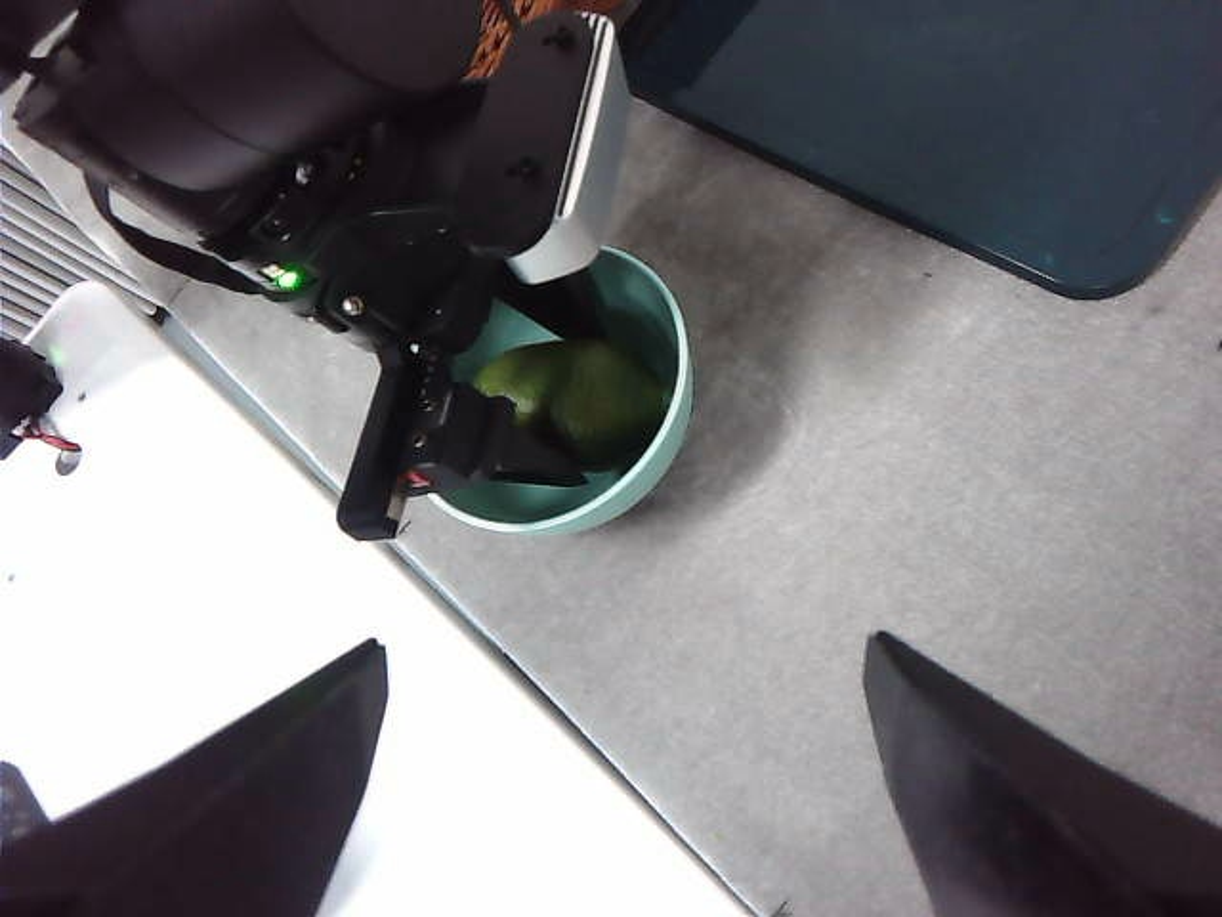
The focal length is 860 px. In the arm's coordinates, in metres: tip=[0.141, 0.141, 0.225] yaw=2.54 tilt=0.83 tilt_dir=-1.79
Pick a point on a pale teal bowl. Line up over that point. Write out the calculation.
Pale teal bowl: pixel (653, 449)
Going straight down, the gripper lands at: (845, 750)
Gap right in the picture ≈ -0.045 m
Gap up in the picture ≈ 0.093 m
Picture right, in the arm's axes = (cos(yaw), sin(yaw)) = (cos(2.54), sin(2.54)) = (-0.824, 0.566)
Picture up, in the arm's axes = (-sin(yaw), cos(yaw)) = (-0.566, -0.824)
Move = gap right · picture right + gap up · picture up = -0.045 · (-0.824, 0.566) + 0.093 · (-0.566, -0.824) = (-0.016, -0.102) m
New position = tip + move = (0.141, 0.141) + (-0.016, -0.102) = (0.125, 0.039) m
Distance to move = √((-0.016)² + (-0.102)²) = 0.103 m
Already lined up (within 0.02 m)? 0.103 ≥ 0.02, so no
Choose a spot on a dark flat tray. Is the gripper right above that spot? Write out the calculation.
Dark flat tray: pixel (917, 115)
Going straight down, the gripper lands at: (845, 750)
Gap right in the picture ≈ 0.053 m
Gap up in the picture ≈ 0.253 m
Picture right, in the arm's axes = (cos(yaw), sin(yaw)) = (cos(2.54), sin(2.54)) = (-0.824, 0.566)
Picture up, in the arm's axes = (-sin(yaw), cos(yaw)) = (-0.566, -0.824)
Move = gap right · picture right + gap up · picture up = 0.053 · (-0.824, 0.566) + 0.253 · (-0.566, -0.824) = (-0.187, -0.178) m
New position = tip + move = (0.141, 0.141) + (-0.187, -0.178) = (-0.046, -0.037) m
Distance to move = √((-0.187)² + (-0.178)²) = 0.258 m
Lined up (within 0.02 m)? 0.258 ≥ 0.02, so no
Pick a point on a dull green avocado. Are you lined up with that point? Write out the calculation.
Dull green avocado: pixel (575, 392)
Going straight down, the gripper lands at: (845, 750)
Gap right in the picture ≈ -0.075 m
Gap up in the picture ≈ 0.120 m
Picture right, in the arm's axes = (cos(yaw), sin(yaw)) = (cos(2.54), sin(2.54)) = (-0.824, 0.566)
Picture up, in the arm's axes = (-sin(yaw), cos(yaw)) = (-0.566, -0.824)
Move = gap right · picture right + gap up · picture up = -0.075 · (-0.824, 0.566) + 0.120 · (-0.566, -0.824) = (-0.006, -0.141) m
New position = tip + move = (0.141, 0.141) + (-0.006, -0.141) = (0.135, 0.000) m
Distance to move = √((-0.006)² + (-0.141)²) = 0.141 m
Lined up (within 0.02 m)? 0.141 ≥ 0.02, so no
